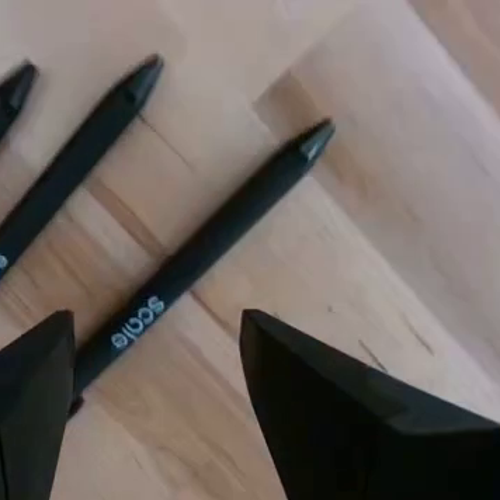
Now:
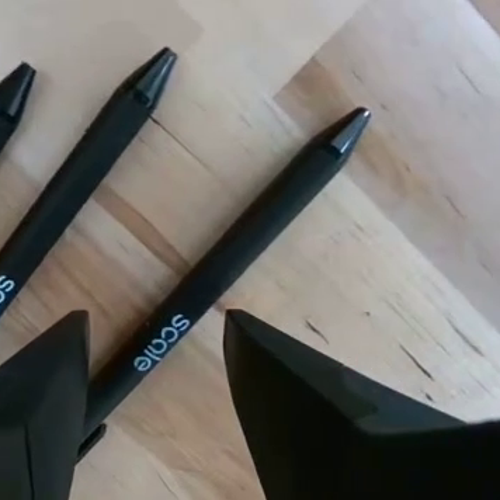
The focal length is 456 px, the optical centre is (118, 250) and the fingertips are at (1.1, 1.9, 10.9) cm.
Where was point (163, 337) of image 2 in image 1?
[140, 316]
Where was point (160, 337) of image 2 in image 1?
[137, 317]
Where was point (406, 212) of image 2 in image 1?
[368, 216]
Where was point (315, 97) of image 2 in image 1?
[288, 107]
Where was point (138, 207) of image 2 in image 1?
[122, 196]
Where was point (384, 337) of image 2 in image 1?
[345, 332]
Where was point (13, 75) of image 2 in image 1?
[15, 71]
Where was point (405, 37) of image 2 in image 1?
[371, 56]
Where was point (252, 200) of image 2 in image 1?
[228, 195]
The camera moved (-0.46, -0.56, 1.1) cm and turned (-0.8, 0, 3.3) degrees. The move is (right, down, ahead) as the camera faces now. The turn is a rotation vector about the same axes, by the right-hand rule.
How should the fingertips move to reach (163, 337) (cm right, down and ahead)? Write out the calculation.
Same point in image 1: (140, 316)
Lens distortion: small
Corrected for the turn = (140, 316) rotated by (0.8, 0, -3.3) degrees = (144, 308)
Disparity in y = 308 − 337 = -29 px
Pixels from centre = 308 − 250 = 58 px
Depth = (focal length × move down − pixels from centre × move ahead) ÷ disparity = (456 × (-0.56) − 58 × 1.1) ÷ (-29) = (-255.36 − 63.8) ÷ (-29) = -319.16 ÷ (-29) = 11.0 cm
Right of the camera = (x − centre x) × depth ÷ focal length = (163 − 118) × 11.0 ÷ 456 = 1.1 cm
Down from the camera = (y − centre y) × depth ÷ focal length = (337 − 250) × 11.0 ÷ 456 = 2.1 cm
From the fingertips = (right, down, depth) − fingertips = (1.1, 2.1, 11.0) − (1.1, 1.9, 10.9) = (0.0, 0.2, 0.1) cm
Between the fingers? yes
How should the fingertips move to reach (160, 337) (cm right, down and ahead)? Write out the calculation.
Same point in image 1: (137, 317)
Lens distortion: small
Corrected for the turn = (137, 317) rotated by (0.8, 0, -3.3) degrees = (141, 309)
Disparity in y = 309 − 337 = -28 px
Pixels from centre = 309 − 250 = 59 px
Depth = (focal length × move down − pixels from centre × move ahead) ÷ disparity = (456 × (-0.56) − 59 × 1.1) ÷ (-28) = (-255.36 − 64.9) ÷ (-28) = -320.26 ÷ (-28) = 11.4 cm
Right of the camera = (x − centre x) × depth ÷ focal length = (160 − 118) × 11.4 ÷ 456 = 1.1 cm
Down from the camera = (y − centre y) × depth ÷ focal length = (337 − 250) × 11.4 ÷ 456 = 2.2 cm
From the fingertips = (right, down, depth) − fingertips = (1.1, 2.2, 11.4) − (1.1, 1.9, 10.9) = (0.0, 0.3, 0.5) cm
Between the fingers? yes
